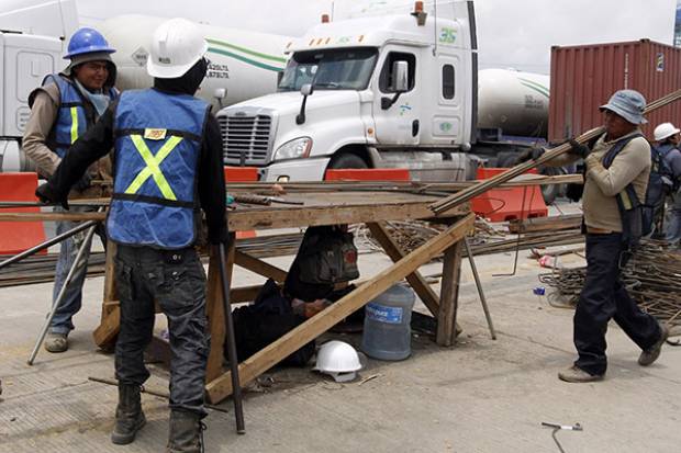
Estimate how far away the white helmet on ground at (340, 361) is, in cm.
498.8
